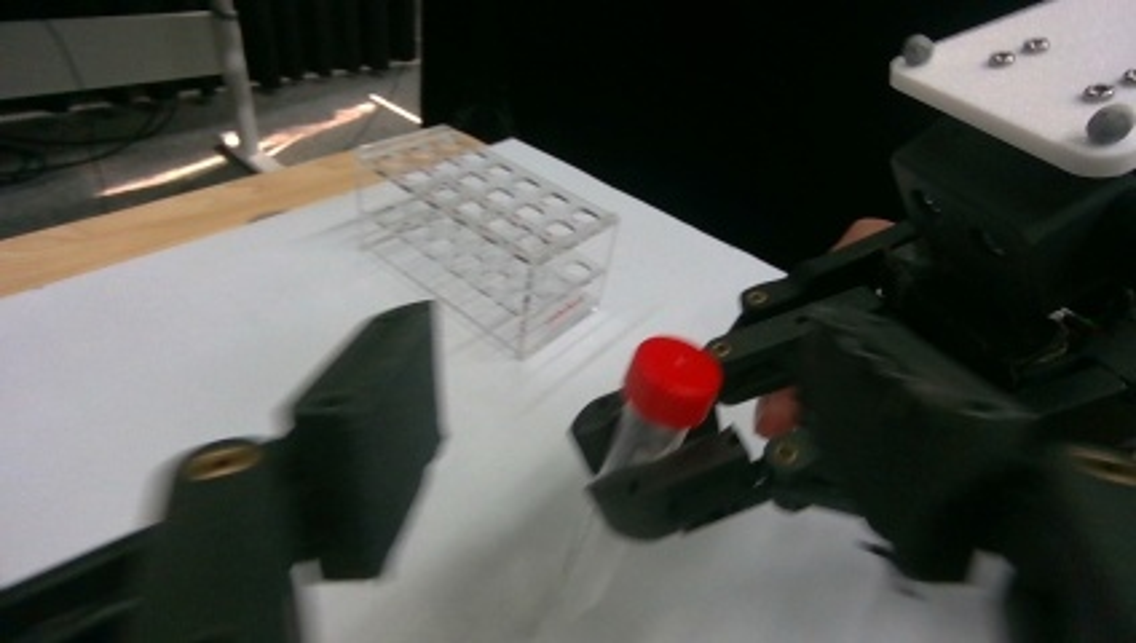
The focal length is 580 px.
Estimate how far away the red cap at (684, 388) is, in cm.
12.7
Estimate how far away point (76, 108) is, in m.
1.719
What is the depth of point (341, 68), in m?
2.253
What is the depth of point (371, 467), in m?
0.073
